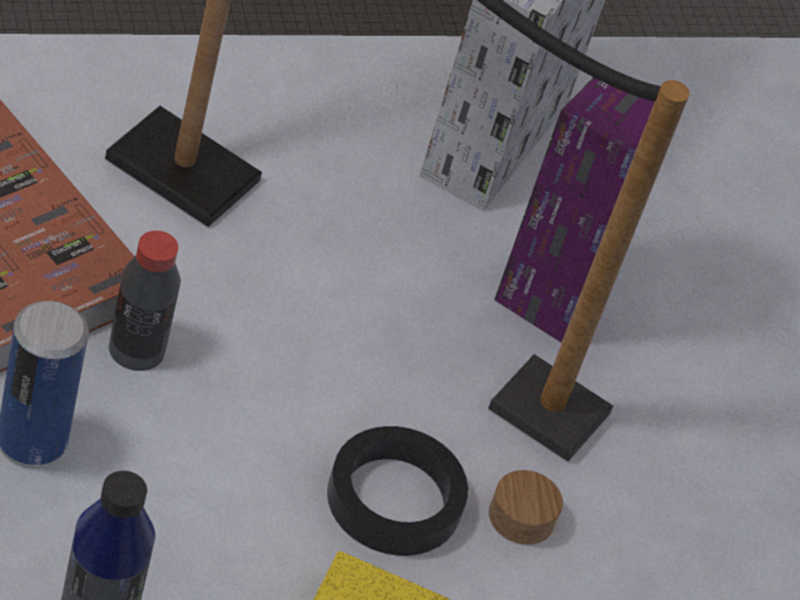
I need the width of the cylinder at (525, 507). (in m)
0.05 m
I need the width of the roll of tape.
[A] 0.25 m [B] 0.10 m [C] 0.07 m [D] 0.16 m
B
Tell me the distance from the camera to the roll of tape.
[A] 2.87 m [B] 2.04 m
B
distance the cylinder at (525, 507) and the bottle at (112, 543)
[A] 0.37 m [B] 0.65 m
A
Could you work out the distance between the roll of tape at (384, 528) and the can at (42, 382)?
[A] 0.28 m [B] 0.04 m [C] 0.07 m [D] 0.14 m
A
